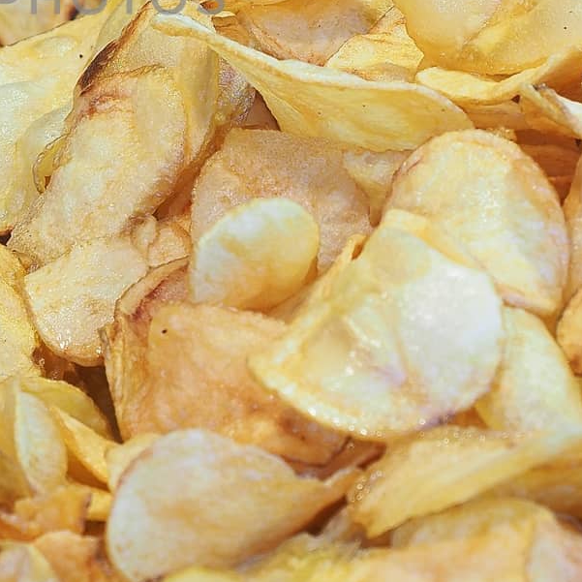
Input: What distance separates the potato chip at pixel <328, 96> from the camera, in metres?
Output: 0.498 metres
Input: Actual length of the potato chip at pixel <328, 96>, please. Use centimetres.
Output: 6.5 centimetres
